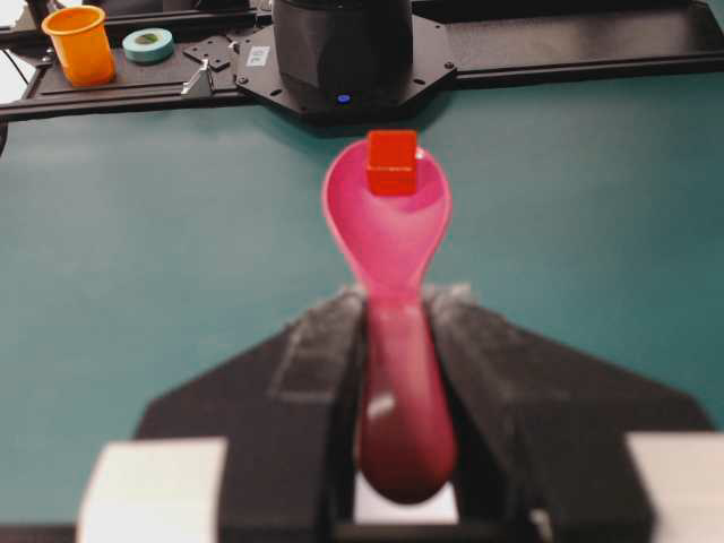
> does the camera sit more than 50 inches from the orange cup @ (80, 44)
Answer yes or no.
no
> does the camera sit more than 60 inches from the tape roll @ (148, 44)
Answer yes or no.
no
> does the camera sit more than 2 inches from the spot at (619, 473)
Answer yes or no.
yes
> does the camera sit more than 60 inches from the spot at (257, 175)
Answer yes or no.
no
> does the camera sit more than 10 inches from the spot at (483, 96)
Answer yes or no.
yes
> does the camera sit more than 10 inches from the spot at (169, 259)
Answer yes or no.
yes
> Based on this photo, what's the distance between the tape roll @ (148, 44) and the orange cup @ (80, 44)? I need it in inches.
3 inches
> Along the viewing direction, how far away is the spot at (55, 213)? I need it in inches.
23 inches
